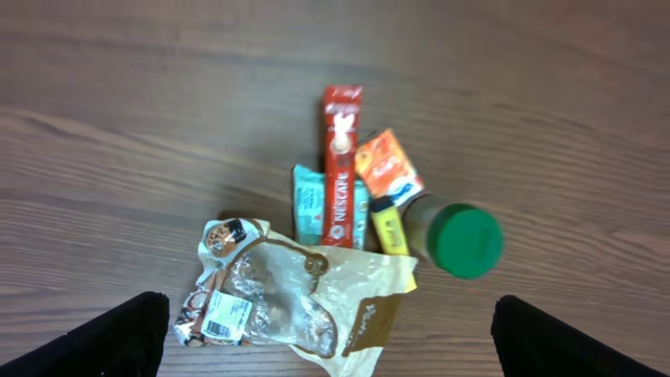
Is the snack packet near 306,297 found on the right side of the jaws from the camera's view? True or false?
false
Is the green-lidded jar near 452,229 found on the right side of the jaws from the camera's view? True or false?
true
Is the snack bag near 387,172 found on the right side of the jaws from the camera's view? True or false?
true
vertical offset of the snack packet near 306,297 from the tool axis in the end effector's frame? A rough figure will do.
down: 16 centimeters
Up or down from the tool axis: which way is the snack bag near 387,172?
down
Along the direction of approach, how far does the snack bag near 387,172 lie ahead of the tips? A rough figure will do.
about 25 centimeters
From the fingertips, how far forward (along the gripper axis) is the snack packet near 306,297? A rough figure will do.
about 18 centimeters
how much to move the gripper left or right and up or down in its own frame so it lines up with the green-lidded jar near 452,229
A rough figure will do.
right: 10 centimeters; down: 9 centimeters
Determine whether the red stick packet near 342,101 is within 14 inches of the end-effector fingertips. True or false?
true
